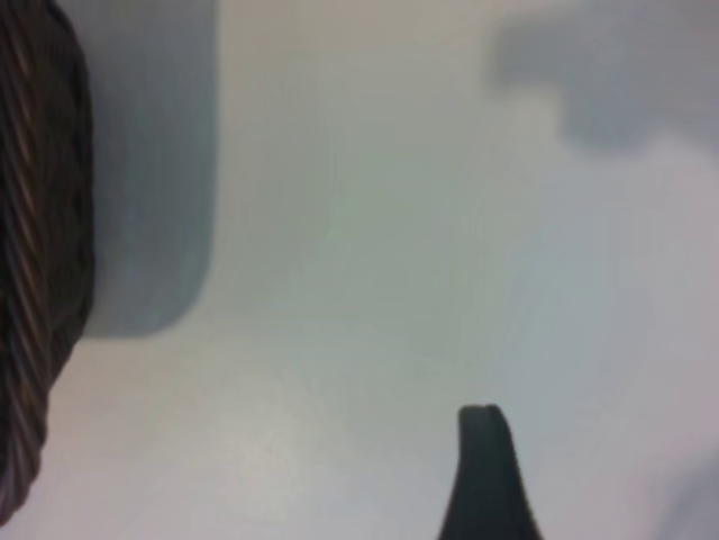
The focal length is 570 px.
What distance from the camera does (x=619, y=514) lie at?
0.885ft
